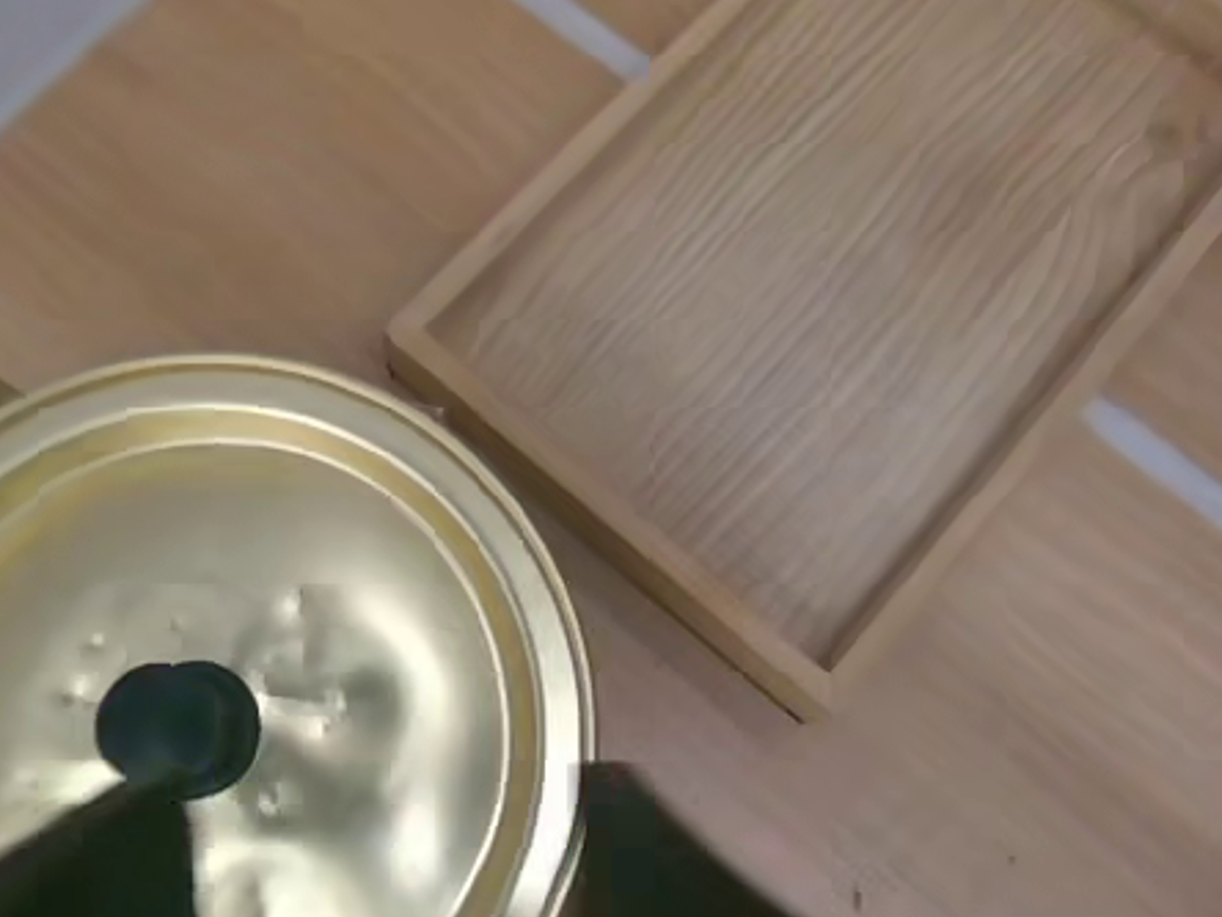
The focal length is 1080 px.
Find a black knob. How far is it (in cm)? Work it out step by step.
Location: (177, 725)
Edges: (94, 731), (260, 731)
Size in pixels = 260 - 94 = 166 px
Real size ≈ 3.5 cm
Depth = focal length · real size / size in pixels = 1080 · 3.5 / 166 = 22.8 cm
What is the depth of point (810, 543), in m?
0.33
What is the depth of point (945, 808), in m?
0.31
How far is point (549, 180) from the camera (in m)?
0.36
